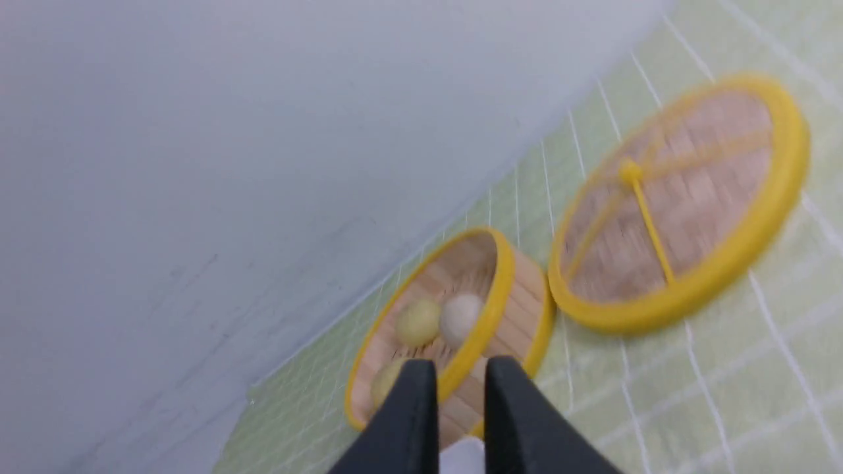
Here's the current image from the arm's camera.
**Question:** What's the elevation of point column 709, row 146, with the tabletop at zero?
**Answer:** Point column 709, row 146 is 3.3 cm above the tabletop.

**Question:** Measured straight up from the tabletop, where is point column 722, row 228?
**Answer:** Point column 722, row 228 is 2.1 cm above the tabletop.

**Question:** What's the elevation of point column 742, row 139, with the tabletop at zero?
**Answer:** Relative to the tabletop, the height of point column 742, row 139 is 2.8 cm.

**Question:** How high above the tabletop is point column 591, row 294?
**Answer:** Point column 591, row 294 is 1.8 cm above the tabletop.

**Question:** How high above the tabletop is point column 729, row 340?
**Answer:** Relative to the tabletop, the height of point column 729, row 340 is 0.0 cm.

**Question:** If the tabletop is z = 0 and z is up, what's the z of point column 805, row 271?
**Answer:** Point column 805, row 271 is 0.0 cm above the tabletop.

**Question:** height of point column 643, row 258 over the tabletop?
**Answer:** Point column 643, row 258 is 2.5 cm above the tabletop.

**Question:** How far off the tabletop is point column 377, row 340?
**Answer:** Point column 377, row 340 is 6.6 cm above the tabletop.

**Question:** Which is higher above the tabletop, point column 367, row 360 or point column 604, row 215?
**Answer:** Of point column 367, row 360 and point column 604, row 215, point column 367, row 360 is higher.

